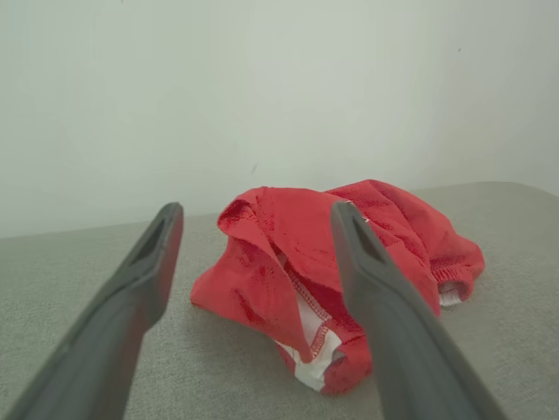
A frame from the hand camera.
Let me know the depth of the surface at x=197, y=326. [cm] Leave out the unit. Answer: 26.1
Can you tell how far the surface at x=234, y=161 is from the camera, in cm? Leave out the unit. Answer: 58.4
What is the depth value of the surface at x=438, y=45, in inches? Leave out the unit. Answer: 25.5
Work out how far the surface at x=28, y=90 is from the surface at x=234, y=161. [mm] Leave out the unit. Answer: 299
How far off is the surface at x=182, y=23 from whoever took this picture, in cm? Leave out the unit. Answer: 47.8
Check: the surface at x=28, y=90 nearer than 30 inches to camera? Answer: Yes
